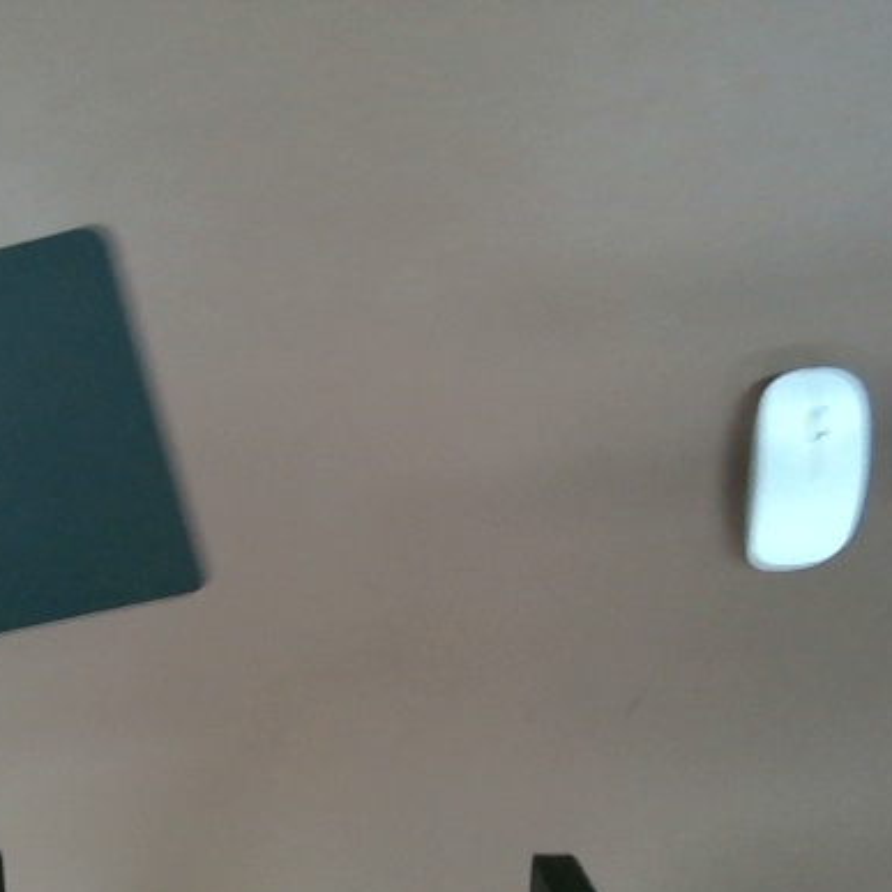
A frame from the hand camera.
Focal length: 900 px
the white mouse at pixel (810, 443) how wide
[centimetres] Return JSON.
Answer: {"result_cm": 6.4}
Length of the white mouse at pixel (810, 443) (longest side), in centimetres? Return JSON.
Answer: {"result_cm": 11.4}
Tell me how far into the scene the white mouse at pixel (810, 443) sits, measured from the camera. [centimetres] Return JSON.
Answer: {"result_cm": 47.7}
